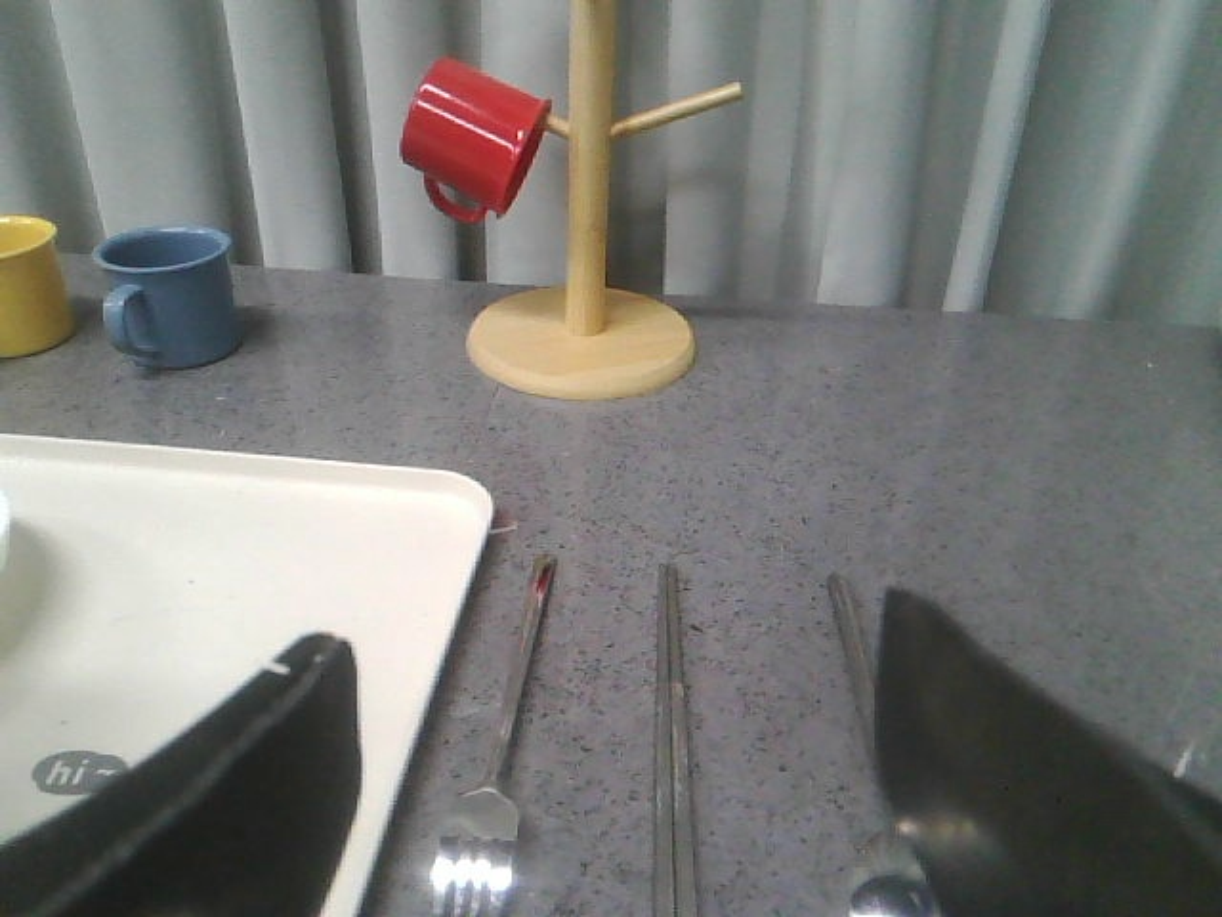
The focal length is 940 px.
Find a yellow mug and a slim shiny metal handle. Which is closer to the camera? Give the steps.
Yellow mug: at (35, 314), depth ~ 58.2 cm
Slim shiny metal handle: at (545, 564), depth ~ 42.4 cm
Depths: 42.4 < 58.2
Closer to the camera: slim shiny metal handle
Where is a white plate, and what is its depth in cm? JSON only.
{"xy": [167, 568], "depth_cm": 41.3}
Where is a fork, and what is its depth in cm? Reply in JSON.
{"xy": [472, 864], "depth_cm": 29.6}
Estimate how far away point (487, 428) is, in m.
0.526
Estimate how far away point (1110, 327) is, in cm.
66.9
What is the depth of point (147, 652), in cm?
37.0
